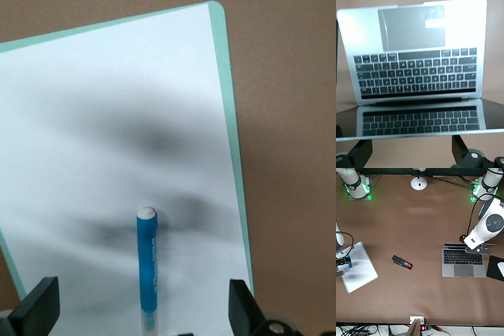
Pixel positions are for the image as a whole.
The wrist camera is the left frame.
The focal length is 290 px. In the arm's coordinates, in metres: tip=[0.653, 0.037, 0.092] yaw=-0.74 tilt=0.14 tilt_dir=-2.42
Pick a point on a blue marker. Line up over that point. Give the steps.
Blue marker: at (147, 271)
Spot straight below the gripper: (153, 228)
Error right in the picture ≈ -0.006 m
Error up in the picture ≈ -0.041 m
Picture right, in the arm's axes = (cos(yaw), sin(yaw)) = (cos(-0.74), sin(-0.74)) = (0.738, -0.674)
Picture up, in the arm's axes = (-sin(yaw), cos(yaw)) = (0.674, 0.738)
Move = error right * picture right + error up * picture up = -0.006 * (0.738, -0.674) + (-0.041) * (0.674, 0.738) = (-0.032, -0.026) m
New position = tip + move = (0.653, 0.037) + (-0.032, -0.026) = (0.621, 0.011) m
Distance to move = sqrt((-0.032)^2 + (-0.026)^2) = 0.041 m
Lined up to begin with (within 0.02 m)? 0.041 >= 0.02, so no
